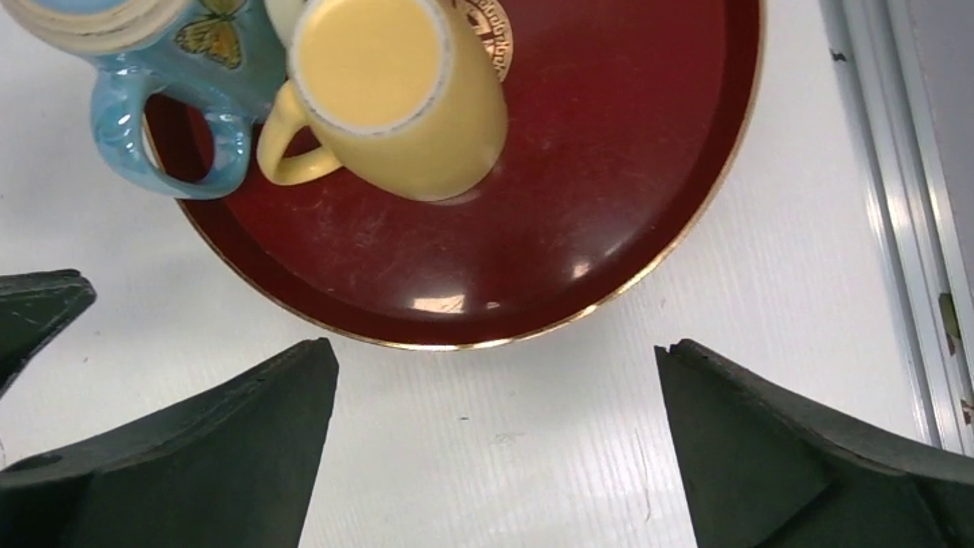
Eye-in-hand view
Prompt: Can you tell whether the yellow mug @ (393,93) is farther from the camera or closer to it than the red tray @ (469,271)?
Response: closer

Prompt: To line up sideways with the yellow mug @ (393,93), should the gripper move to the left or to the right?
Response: left

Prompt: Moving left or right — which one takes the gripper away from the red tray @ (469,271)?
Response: right

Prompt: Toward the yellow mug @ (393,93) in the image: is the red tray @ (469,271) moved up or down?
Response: up

